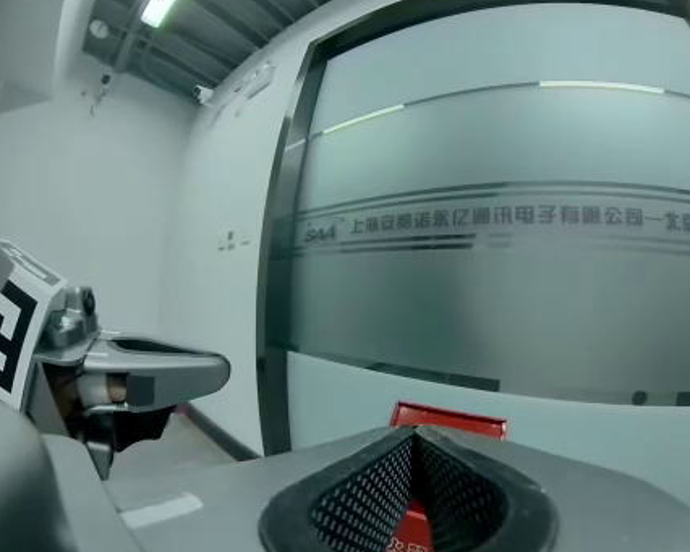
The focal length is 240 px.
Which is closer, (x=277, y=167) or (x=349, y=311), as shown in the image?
(x=349, y=311)

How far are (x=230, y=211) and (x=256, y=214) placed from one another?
32.2cm

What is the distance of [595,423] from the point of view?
36.6 centimetres

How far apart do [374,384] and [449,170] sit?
800 mm

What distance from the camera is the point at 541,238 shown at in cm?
54.6

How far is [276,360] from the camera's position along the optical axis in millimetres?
1119

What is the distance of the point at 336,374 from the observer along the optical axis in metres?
0.951

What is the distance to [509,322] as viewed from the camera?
0.576 meters

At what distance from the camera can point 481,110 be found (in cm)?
69.9

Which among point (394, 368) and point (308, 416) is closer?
point (394, 368)

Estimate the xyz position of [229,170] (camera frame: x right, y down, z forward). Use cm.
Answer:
(-80.1, -70.9, 163.3)

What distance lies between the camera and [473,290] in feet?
2.150

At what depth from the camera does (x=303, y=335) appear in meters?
1.084

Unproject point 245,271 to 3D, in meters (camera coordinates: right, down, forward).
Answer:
(-0.526, -0.031, 1.317)

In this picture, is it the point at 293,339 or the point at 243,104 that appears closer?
the point at 293,339

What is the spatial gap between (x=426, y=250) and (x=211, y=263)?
142.3 cm

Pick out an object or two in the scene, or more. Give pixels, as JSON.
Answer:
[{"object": "box", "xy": [417, 546]}]

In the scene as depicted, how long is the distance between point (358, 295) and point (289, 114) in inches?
41.37
